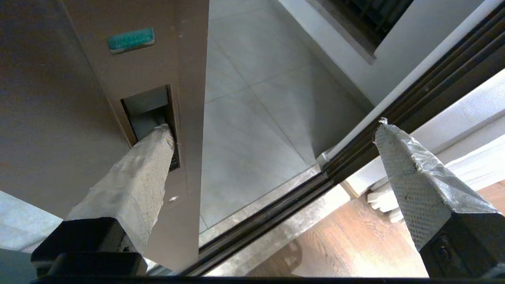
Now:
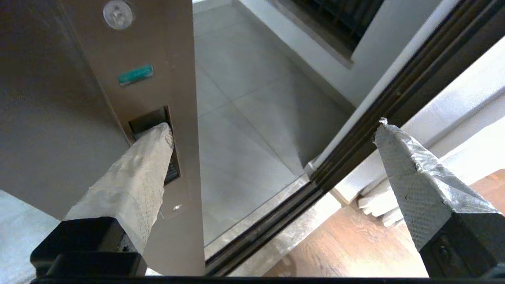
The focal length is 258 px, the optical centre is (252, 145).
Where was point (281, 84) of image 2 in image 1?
[300, 73]
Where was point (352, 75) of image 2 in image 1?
[374, 71]
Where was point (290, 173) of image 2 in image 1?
[302, 162]
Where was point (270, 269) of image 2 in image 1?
[276, 252]
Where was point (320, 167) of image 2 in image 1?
[333, 158]
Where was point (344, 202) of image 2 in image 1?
[354, 195]
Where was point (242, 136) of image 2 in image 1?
[258, 121]
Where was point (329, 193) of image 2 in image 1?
[339, 185]
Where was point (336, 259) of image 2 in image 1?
[341, 249]
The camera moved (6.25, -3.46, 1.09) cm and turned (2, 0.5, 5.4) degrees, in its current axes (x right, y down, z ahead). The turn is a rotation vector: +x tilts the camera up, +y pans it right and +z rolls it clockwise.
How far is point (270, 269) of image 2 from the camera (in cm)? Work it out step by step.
Same point in image 1: (276, 252)
Lens distortion: small
With the camera's turn undone = (276, 252) rotated by (-2, -0.5, -5.4) degrees = (285, 260)
Shift in x = 285 − 270 = 15 px
Pixels from centre = 285 − 252 = 33 px
Depth = (focal length × move right − pixels from centre × move ahead) ÷ shift = (258 × 6.25 − 33 × 1.09) ÷ 15 = (1612.5 − 35.97) ÷ 15 = 1576.53 ÷ 15 = 105.1 cm
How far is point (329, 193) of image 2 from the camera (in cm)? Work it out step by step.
Same point in image 1: (339, 185)
Lens distortion: small
With the camera's turn undone = (339, 185) rotated by (-2, -0.5, -5.4) degrees = (341, 186)
Shift in x = 341 − 329 = 12 px
Pixels from centre = 341 − 252 = 89 px
Depth = (focal length × move right − pixels from centre × move ahead) ÷ shift = (258 × 6.25 − 89 × 1.09) ÷ 12 = (1612.5 − 97.01) ÷ 12 = 1515.49 ÷ 12 = 126.3 cm
